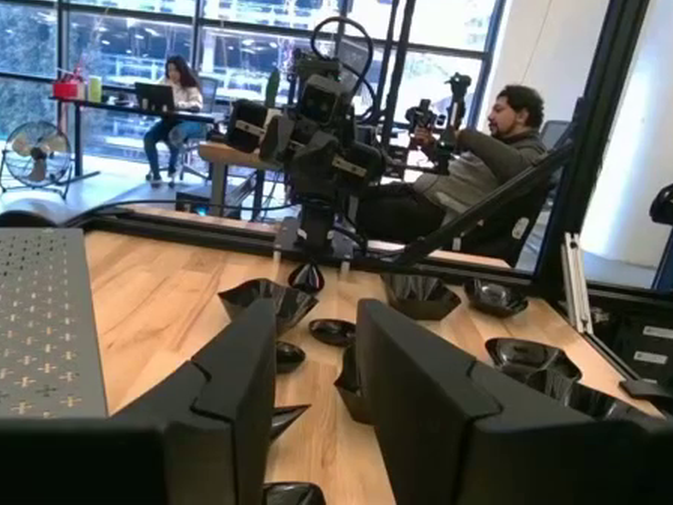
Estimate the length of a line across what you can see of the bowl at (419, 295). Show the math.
True size ≈ 9.4 cm
Edges: (388, 296), (460, 299)
Size in the image = √((460 − 388)² + (299 − 296)²) = 72 px
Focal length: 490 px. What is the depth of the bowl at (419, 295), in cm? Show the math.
Depth = focal length × true size ÷ size in the image = 490 × 9.4 ÷ 72 = 64.0 cm
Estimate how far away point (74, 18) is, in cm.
427.3
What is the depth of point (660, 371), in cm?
75.0
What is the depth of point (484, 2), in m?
3.60
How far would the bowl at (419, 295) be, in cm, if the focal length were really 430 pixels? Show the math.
Depth = focal length × true size ÷ size in the image = 430 × 9.4 ÷ 72 = 56.1 cm
